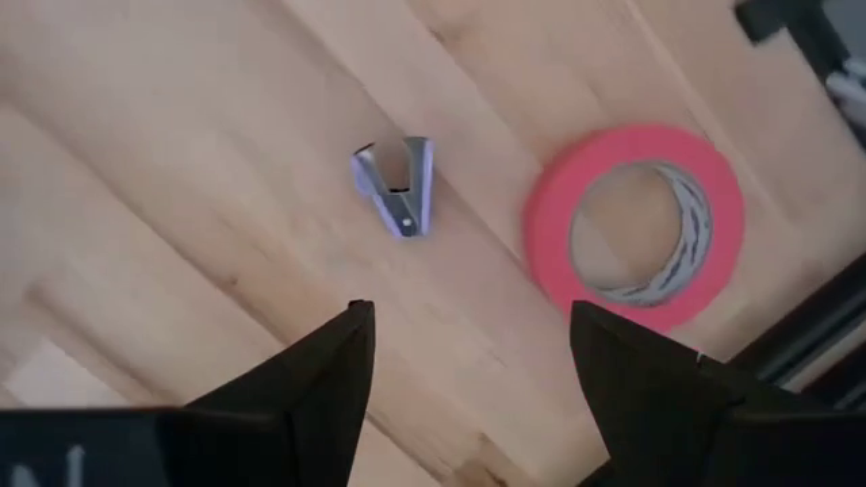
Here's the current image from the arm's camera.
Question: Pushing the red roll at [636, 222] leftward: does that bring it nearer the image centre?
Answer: yes

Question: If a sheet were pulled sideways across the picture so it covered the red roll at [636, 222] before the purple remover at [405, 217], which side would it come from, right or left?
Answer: right

